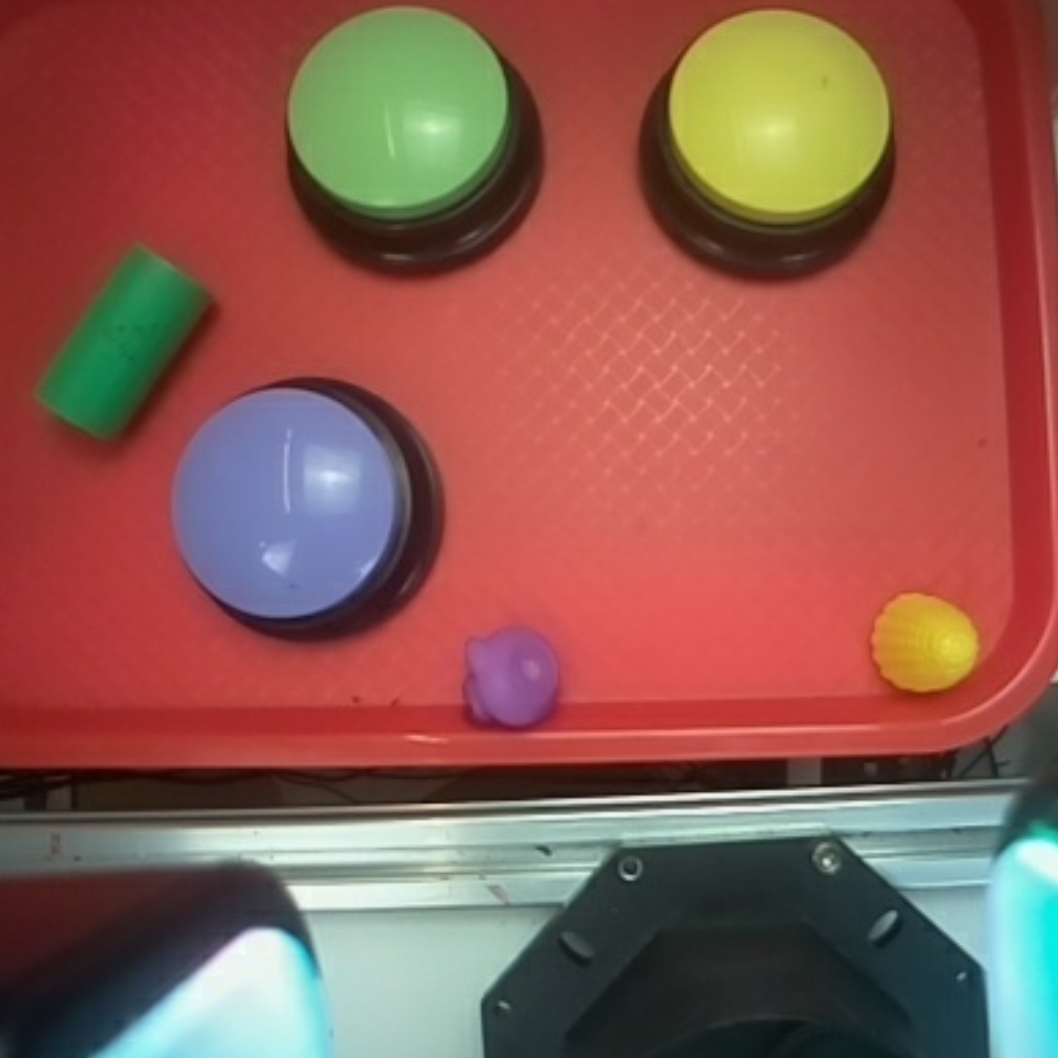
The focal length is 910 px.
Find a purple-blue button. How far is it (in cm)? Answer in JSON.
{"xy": [302, 507], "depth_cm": 27.7}
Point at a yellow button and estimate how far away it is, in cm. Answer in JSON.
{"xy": [775, 127], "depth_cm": 28.0}
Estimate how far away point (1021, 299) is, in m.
0.310
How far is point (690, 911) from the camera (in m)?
0.270
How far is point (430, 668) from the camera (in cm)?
30.4
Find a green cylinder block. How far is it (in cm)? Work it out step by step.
Position in the image: (124, 345)
Endpoints: (68, 426), (177, 268)
Size in the image = sqrt((177 - 68)^2 + (426 - 268)^2) = 192 px
Actual size ≈ 6.2 cm
Depth = focal length * actual size / size in the image = 910 * 6.2 / 192 = 29.4 cm
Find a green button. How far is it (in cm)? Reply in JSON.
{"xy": [400, 116], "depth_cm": 27.8}
